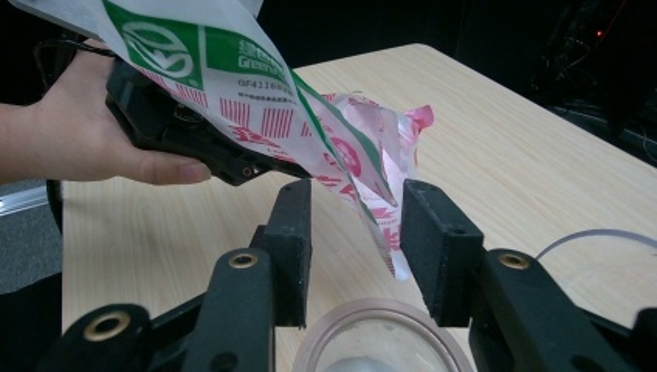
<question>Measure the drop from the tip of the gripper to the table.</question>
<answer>167 millimeters</answer>
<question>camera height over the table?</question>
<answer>250 millimeters</answer>
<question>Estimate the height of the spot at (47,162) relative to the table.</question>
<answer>115 millimeters</answer>
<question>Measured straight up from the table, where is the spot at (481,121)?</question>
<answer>0 millimeters</answer>
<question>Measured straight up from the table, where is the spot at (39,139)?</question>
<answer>130 millimeters</answer>
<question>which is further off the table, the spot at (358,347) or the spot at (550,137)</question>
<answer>the spot at (358,347)</answer>
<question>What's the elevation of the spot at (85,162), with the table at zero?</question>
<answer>122 millimeters</answer>
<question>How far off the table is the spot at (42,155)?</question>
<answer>120 millimeters</answer>
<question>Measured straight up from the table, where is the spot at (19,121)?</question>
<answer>135 millimeters</answer>
